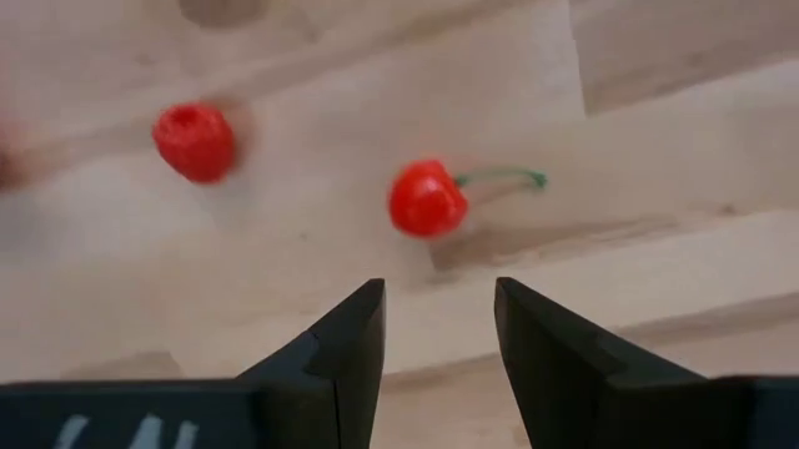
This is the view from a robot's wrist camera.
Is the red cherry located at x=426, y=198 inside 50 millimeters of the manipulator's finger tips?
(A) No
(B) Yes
B
